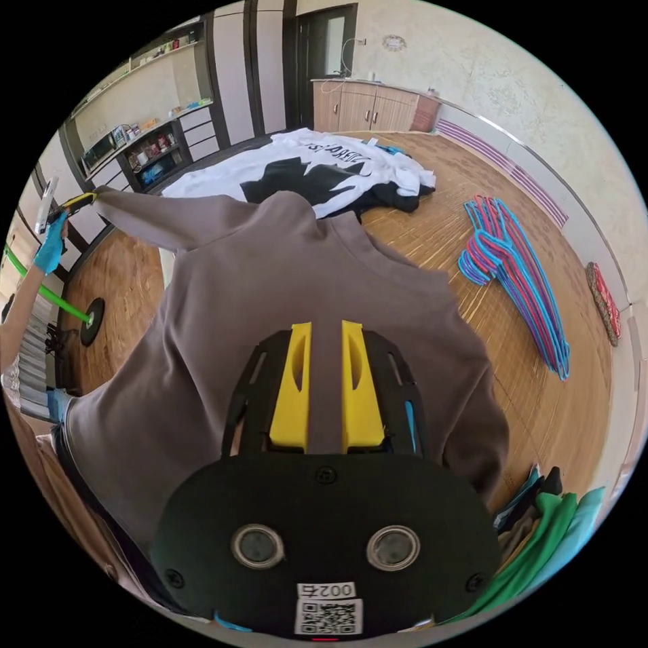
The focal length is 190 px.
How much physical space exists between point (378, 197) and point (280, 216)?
0.219 m

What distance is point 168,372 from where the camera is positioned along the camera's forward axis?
0.646ft

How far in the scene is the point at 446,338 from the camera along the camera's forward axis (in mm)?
228

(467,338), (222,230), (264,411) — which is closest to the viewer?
(264,411)

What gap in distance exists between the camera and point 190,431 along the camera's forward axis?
170 mm

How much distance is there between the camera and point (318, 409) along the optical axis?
7.35 inches

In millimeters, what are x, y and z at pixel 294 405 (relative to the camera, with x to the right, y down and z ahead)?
(-12, 32, 70)

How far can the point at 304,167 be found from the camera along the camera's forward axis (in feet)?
1.335

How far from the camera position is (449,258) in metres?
0.320

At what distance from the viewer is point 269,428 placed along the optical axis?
0.061 m

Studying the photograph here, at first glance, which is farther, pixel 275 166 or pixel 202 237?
pixel 275 166

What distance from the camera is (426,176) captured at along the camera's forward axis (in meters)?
0.373

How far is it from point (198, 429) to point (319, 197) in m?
0.446

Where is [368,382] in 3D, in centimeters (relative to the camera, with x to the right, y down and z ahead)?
(1.9, 2.5, 7.8)

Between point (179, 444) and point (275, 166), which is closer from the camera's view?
point (179, 444)

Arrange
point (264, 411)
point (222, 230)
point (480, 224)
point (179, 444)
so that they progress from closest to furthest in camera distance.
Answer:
point (264, 411)
point (179, 444)
point (222, 230)
point (480, 224)

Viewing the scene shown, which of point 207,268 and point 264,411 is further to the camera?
point 207,268

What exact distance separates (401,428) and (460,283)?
34.9 cm

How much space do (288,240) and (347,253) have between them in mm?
93

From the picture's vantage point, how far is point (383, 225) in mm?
342

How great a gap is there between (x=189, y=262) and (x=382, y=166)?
0.515 metres

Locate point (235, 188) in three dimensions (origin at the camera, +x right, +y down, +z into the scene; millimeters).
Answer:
(-214, -324, 361)

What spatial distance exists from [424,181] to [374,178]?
6.14 inches
